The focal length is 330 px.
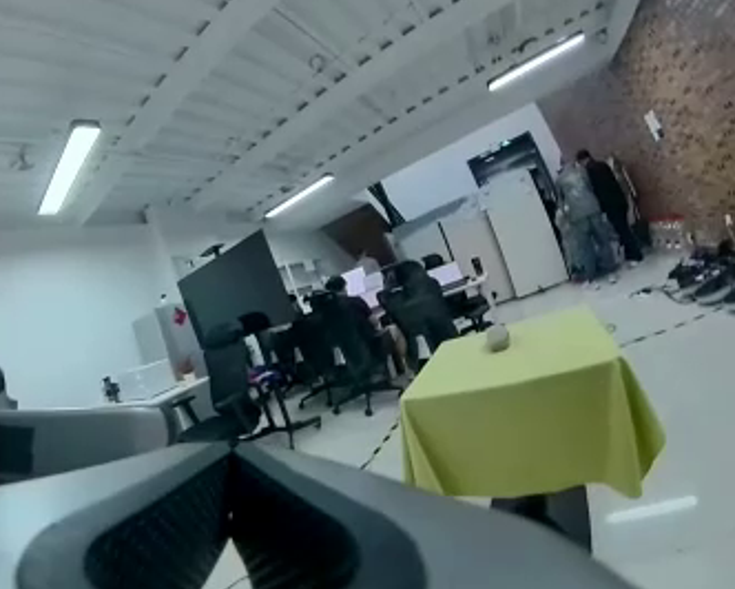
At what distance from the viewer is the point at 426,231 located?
5.822m

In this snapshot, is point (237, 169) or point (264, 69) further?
point (237, 169)

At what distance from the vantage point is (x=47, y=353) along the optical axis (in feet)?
6.684

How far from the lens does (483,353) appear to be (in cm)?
121.1

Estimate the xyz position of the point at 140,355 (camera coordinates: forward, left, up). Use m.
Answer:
(2.889, 2.306, -0.685)

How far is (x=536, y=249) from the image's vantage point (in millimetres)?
5312

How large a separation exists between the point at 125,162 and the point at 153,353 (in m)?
1.877

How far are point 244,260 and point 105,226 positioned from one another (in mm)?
2131

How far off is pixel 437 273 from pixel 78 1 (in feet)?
11.843

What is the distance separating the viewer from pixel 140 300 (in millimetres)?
3082

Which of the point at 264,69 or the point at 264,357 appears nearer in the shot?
the point at 264,69

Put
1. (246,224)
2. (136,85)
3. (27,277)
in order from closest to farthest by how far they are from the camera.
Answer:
(136,85)
(27,277)
(246,224)

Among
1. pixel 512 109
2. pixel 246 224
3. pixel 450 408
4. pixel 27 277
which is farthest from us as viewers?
pixel 246 224

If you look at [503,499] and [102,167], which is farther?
[102,167]

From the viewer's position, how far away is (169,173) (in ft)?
9.914

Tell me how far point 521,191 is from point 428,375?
4.978m

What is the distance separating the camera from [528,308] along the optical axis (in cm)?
461.6

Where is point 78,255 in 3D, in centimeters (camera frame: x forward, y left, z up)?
(254.6, 292.8, 39.8)

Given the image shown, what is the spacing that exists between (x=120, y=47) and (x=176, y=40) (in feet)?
1.181

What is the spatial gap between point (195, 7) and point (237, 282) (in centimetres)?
195.2

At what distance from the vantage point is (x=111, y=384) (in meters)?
2.267

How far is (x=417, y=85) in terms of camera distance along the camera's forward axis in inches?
142.65

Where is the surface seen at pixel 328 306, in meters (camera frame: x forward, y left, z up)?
(3.000, 0.336, -0.110)
